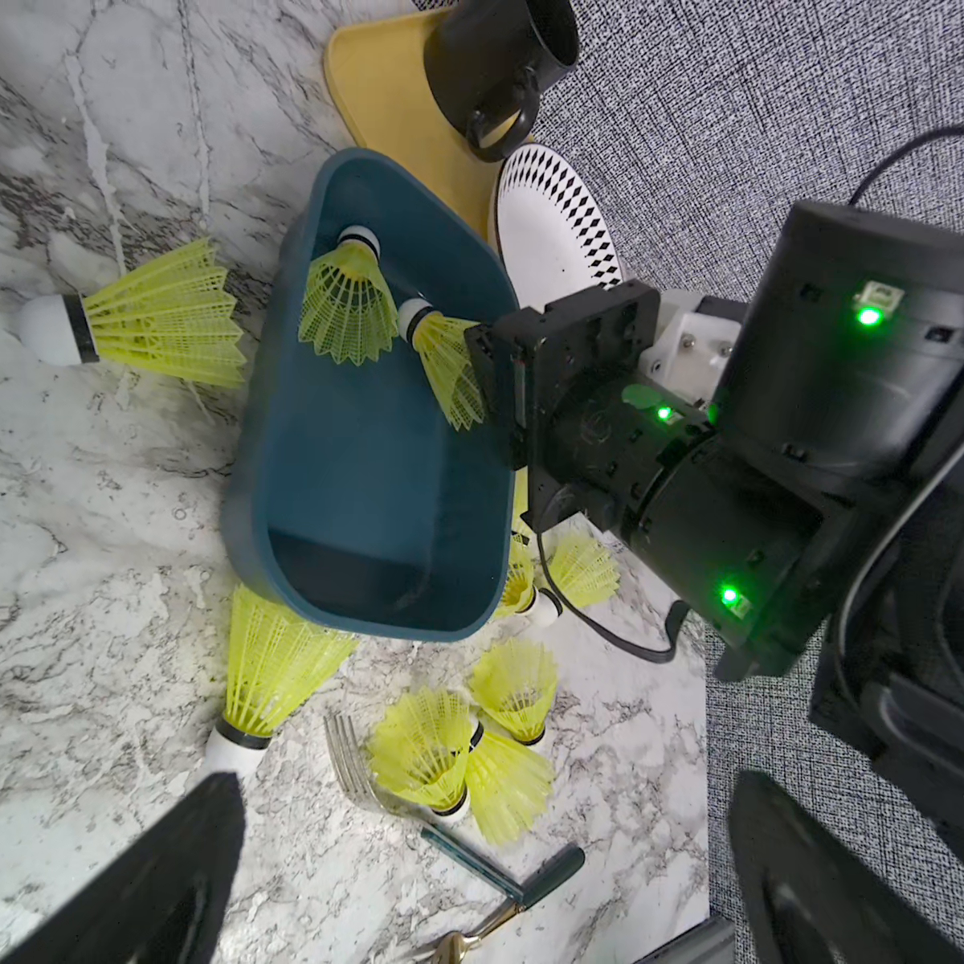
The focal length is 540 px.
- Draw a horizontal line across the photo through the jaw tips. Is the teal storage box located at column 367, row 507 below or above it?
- Above
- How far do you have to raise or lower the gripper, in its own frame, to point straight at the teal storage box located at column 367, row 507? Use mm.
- Down by 73 millimeters
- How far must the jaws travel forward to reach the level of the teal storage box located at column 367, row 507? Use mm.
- 236 millimeters
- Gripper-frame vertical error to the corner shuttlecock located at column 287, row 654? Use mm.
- Down by 82 millimeters
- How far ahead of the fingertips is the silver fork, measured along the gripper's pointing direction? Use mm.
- 144 millimeters
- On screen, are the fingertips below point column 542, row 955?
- No
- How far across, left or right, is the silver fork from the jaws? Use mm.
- Left by 66 millimeters
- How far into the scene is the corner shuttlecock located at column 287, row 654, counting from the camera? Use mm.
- 241 millimeters
